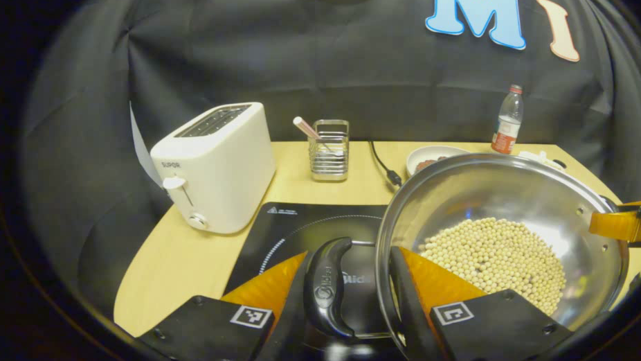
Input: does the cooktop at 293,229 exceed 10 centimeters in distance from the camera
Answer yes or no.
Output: yes
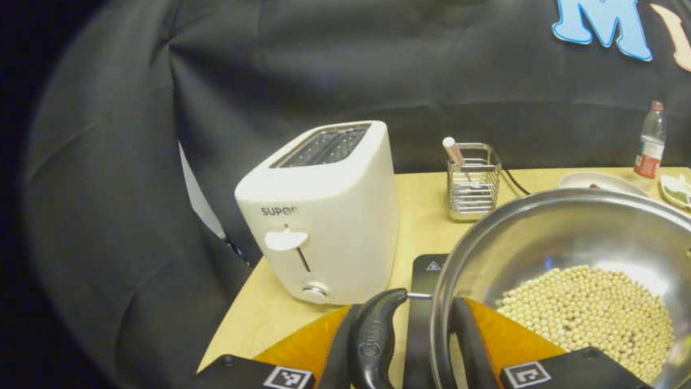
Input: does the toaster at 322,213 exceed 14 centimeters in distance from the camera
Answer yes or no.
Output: yes
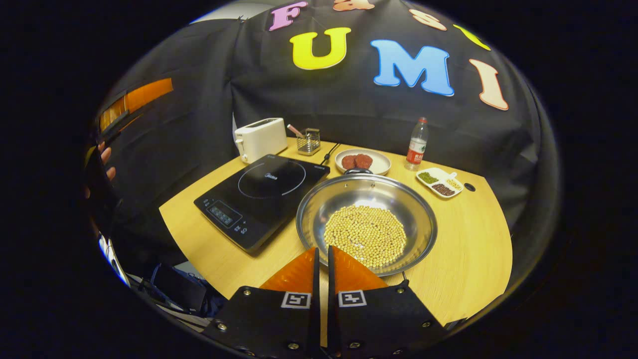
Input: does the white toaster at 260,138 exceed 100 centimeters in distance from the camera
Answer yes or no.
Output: no
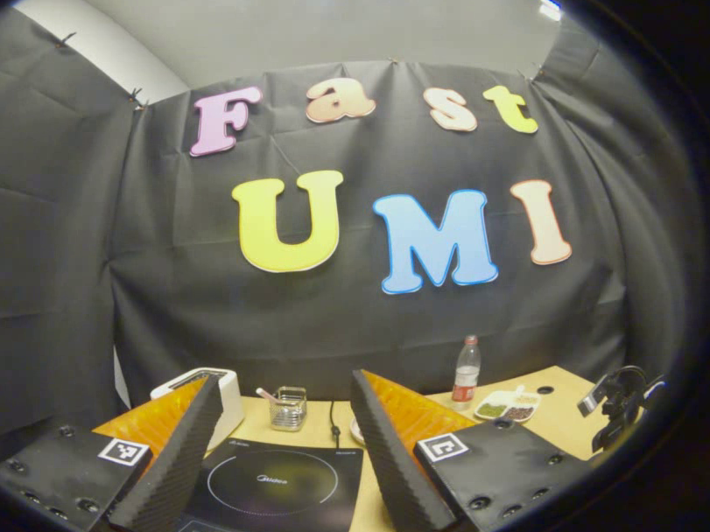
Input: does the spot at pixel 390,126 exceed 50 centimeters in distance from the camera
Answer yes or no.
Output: yes
